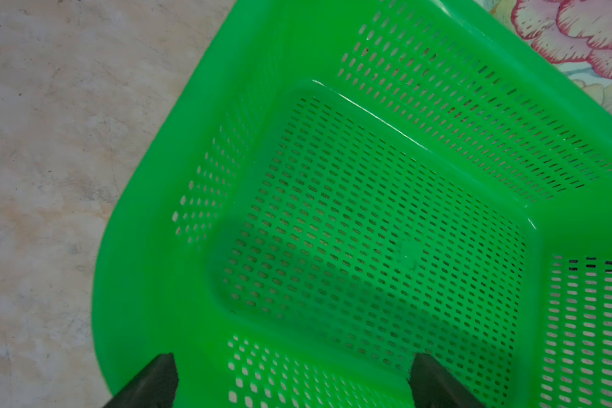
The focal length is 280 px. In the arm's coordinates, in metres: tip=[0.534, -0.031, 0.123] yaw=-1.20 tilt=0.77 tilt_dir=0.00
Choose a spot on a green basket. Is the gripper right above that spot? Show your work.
Green basket: at (384, 197)
Spot straight below the gripper: (247, 332)
Gap right in the picture ≈ 0.115 m
Gap up in the picture ≈ 0.094 m
Picture right, in the arm's axes = (cos(yaw), sin(yaw)) = (cos(-1.20), sin(-1.20)) = (0.362, -0.932)
Picture up, in the arm's axes = (-sin(yaw), cos(yaw)) = (0.932, 0.362)
Move = gap right × picture right + gap up × picture up = 0.115 × (0.362, -0.932) + 0.094 × (0.932, 0.362) = (0.129, -0.073) m
Goal = tip + move = (0.534, -0.031) + (0.129, -0.073) = (0.663, -0.104) m
Length of the move = √(0.129² + (-0.073)²) = 0.148 m
Lined up (within 0.02 m)? 0.148 ≥ 0.02, so no
